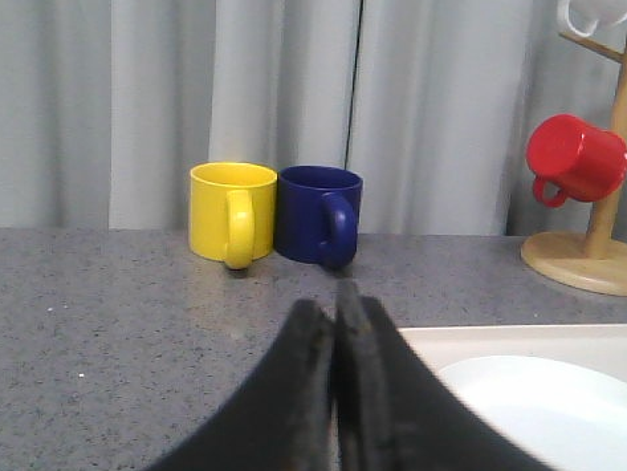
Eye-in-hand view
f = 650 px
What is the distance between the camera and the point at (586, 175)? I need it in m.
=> Its depth is about 0.602 metres.
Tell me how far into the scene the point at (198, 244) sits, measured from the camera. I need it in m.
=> The point at (198, 244) sits about 0.660 metres away.
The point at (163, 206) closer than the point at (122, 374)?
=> no
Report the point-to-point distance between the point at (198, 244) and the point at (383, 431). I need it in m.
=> Just about 0.597 metres.
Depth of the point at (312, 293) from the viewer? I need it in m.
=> I'd say 0.598 metres.
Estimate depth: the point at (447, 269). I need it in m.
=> I'd estimate 0.673 metres.
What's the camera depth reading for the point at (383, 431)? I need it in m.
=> Depth: 0.076 metres.
